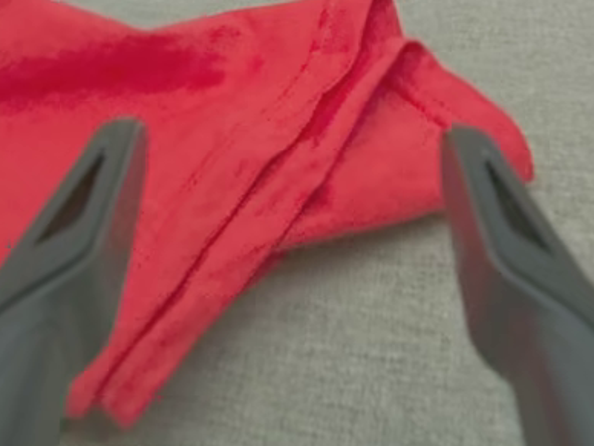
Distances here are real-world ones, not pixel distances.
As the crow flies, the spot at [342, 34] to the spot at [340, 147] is 4.4cm.
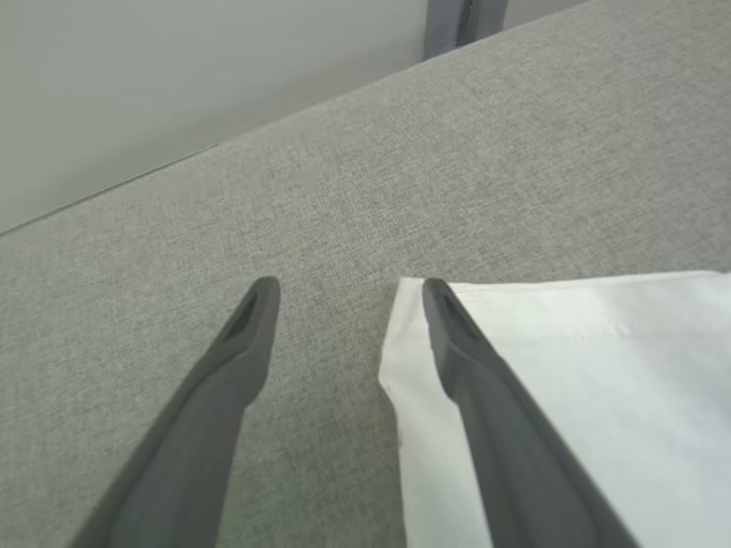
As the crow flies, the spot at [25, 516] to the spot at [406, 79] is 23.9cm.
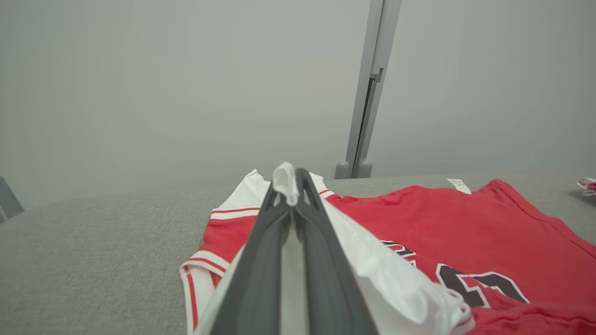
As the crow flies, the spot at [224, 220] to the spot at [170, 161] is 43.7cm.
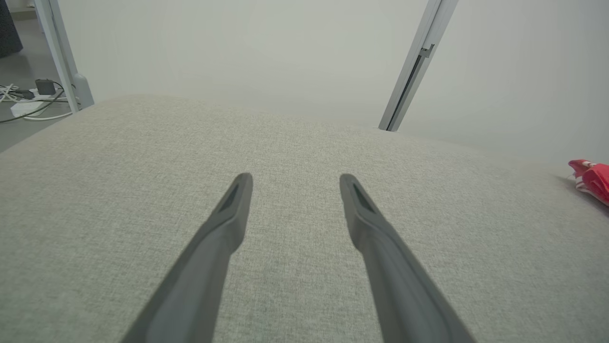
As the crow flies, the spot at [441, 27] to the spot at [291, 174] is 60.1cm.
